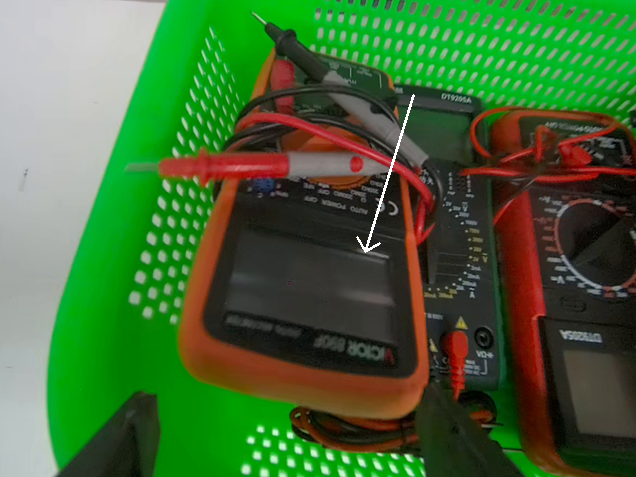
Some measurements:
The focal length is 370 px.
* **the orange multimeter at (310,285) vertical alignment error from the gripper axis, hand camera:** 0.5 cm up
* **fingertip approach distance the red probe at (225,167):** 5.8 cm
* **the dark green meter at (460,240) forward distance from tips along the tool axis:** 10.9 cm
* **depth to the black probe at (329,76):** 16.8 cm
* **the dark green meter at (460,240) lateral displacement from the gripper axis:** 9.5 cm right
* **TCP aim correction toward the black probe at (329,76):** 1.8 cm right, 5.8 cm up
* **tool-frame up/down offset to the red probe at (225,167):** 3.8 cm up
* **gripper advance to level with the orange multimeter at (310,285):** 3.8 cm
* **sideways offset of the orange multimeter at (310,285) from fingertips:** 0.7 cm right
